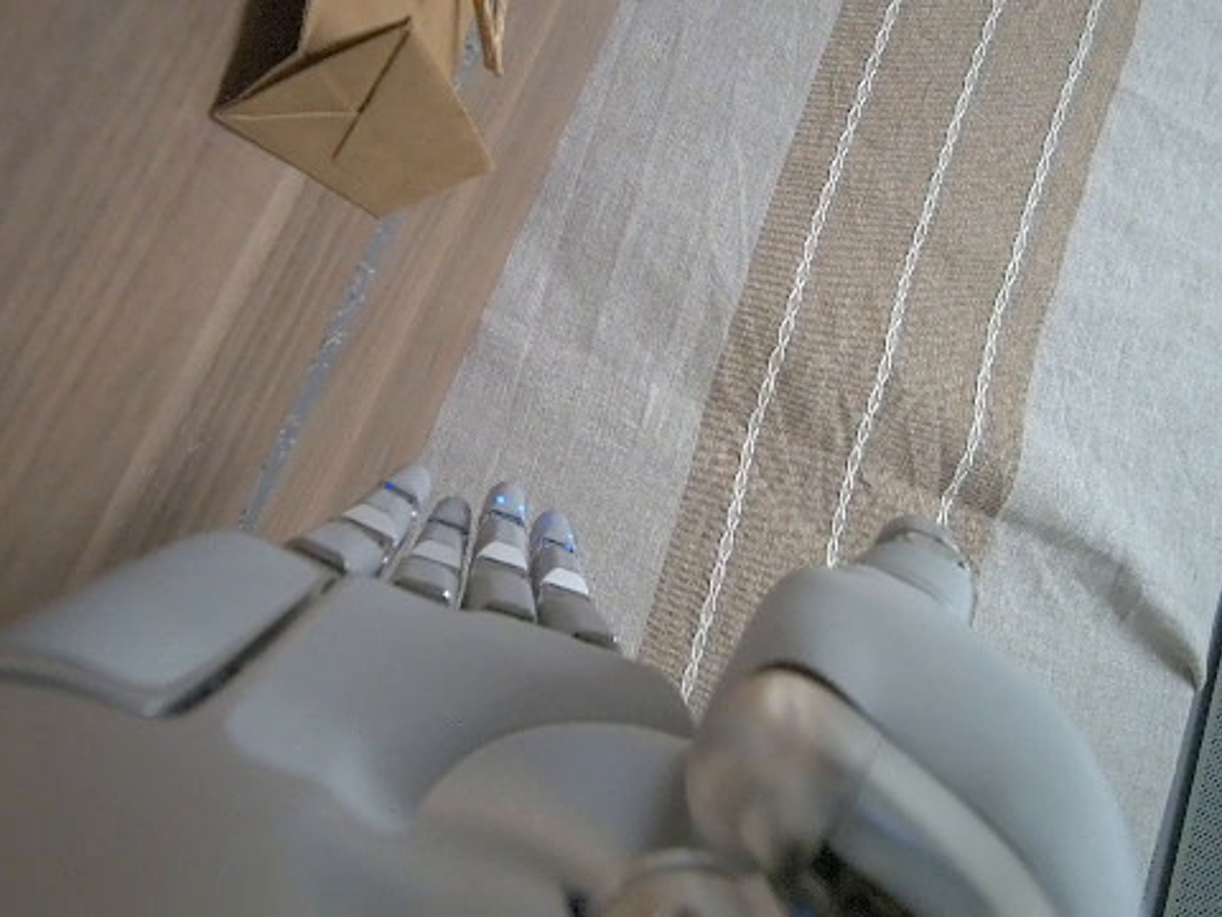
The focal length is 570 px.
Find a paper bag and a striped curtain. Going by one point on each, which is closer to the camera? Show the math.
Paper bag: pixel (357, 92), depth ≈ 17.2 cm
Striped curtain: pixel (920, 304), depth ≈ 59.4 cm
Comparison: 17.2 < 59.4
Answer: paper bag
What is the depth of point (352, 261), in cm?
26.5
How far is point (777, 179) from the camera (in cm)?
59.2
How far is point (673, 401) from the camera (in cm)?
56.5
